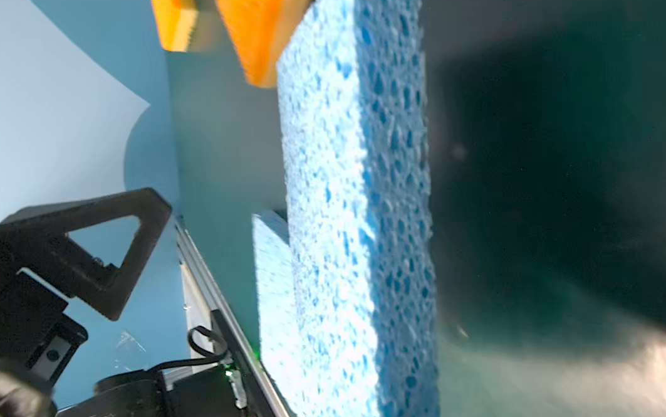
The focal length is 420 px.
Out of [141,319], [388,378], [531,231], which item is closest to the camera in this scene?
[388,378]

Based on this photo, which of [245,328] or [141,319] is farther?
[141,319]

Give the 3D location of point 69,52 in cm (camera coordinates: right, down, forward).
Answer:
(-31.1, -17.2, 56.0)

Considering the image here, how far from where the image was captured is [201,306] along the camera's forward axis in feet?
1.97

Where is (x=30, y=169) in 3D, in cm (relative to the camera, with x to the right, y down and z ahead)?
(-37.5, -4.3, 58.5)

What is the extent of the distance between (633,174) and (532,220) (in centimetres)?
3.1

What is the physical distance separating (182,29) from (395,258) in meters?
0.39

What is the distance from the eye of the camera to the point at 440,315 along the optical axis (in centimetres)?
16.2

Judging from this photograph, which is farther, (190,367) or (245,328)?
(190,367)

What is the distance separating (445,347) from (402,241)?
0.09 metres

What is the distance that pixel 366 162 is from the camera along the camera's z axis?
0.09 m

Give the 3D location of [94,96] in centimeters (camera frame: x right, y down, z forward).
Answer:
(-29.8, -13.1, 58.8)

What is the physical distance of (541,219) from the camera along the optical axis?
0.12 metres

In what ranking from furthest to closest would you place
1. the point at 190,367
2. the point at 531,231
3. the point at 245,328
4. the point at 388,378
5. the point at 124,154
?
the point at 124,154, the point at 190,367, the point at 245,328, the point at 531,231, the point at 388,378

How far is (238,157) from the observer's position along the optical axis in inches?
14.09

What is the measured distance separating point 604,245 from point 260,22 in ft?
0.62

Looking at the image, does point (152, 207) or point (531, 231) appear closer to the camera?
point (531, 231)

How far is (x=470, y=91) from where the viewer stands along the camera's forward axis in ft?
0.44

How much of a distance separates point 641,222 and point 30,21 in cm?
63.5

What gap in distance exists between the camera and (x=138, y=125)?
2.033ft

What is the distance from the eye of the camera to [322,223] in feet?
0.38

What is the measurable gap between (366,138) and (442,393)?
12.1 cm

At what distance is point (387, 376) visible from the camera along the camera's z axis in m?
0.09
